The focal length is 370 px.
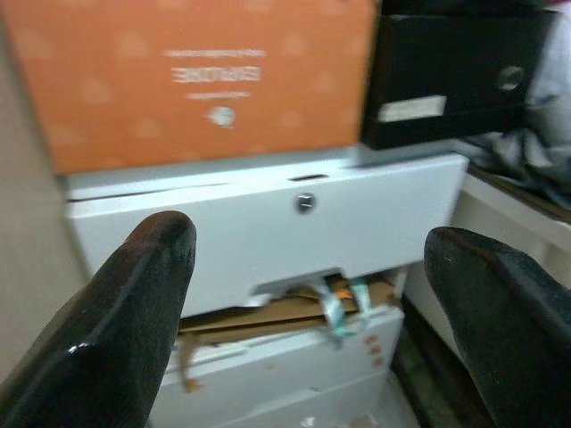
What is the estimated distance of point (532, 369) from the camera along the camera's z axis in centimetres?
6.2

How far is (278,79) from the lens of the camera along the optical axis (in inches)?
12.84

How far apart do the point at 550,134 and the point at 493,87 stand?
3.45 inches

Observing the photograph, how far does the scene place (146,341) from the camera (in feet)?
0.222

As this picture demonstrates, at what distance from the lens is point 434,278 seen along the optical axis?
98 mm

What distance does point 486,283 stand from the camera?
0.242 ft

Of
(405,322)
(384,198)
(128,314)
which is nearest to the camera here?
(128,314)

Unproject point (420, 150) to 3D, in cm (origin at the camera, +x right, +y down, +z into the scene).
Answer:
(15.6, -7.8, 43.4)

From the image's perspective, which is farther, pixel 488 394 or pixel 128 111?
pixel 128 111

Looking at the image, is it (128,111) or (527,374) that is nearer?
(527,374)

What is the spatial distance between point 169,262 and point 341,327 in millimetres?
495

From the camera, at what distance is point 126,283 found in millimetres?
64

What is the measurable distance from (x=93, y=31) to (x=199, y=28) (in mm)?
77

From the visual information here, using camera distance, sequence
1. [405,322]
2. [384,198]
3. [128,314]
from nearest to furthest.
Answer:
[128,314] → [384,198] → [405,322]

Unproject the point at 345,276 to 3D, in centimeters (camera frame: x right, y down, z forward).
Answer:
(7.5, 8.2, 48.8)

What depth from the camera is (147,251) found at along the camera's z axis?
2.88 inches

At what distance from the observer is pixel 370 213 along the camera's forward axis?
439 millimetres

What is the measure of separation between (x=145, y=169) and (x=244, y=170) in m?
0.095

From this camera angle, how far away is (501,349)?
69 millimetres

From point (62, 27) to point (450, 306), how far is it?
0.307 m

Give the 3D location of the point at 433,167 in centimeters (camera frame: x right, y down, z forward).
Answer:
(17.1, -5.7, 43.4)

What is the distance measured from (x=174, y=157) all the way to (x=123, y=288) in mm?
288

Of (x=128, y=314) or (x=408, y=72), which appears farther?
(x=408, y=72)
